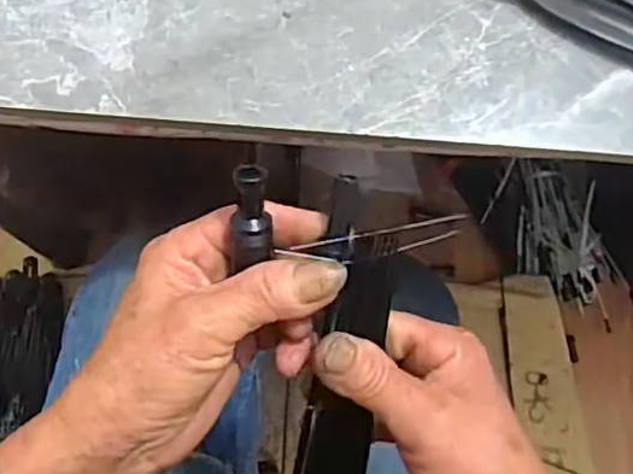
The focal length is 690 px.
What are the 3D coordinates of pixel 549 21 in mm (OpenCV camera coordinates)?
(124, -117, 368)

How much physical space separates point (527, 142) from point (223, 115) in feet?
0.510

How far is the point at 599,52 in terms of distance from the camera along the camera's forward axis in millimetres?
366

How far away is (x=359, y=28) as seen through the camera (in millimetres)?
364

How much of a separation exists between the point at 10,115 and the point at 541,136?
10.78 inches

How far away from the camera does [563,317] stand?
1.113 m

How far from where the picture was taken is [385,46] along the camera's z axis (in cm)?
36.2

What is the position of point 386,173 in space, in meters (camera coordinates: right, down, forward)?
(0.114, -0.110, 1.147)

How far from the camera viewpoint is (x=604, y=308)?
1.114m

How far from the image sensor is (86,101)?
348 millimetres

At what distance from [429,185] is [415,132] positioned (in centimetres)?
79.8

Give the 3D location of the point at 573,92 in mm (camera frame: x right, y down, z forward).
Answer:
(132, -76, 360)

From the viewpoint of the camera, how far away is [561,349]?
110.6 centimetres

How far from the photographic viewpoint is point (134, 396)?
0.261 meters

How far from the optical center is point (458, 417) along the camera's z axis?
0.284 m
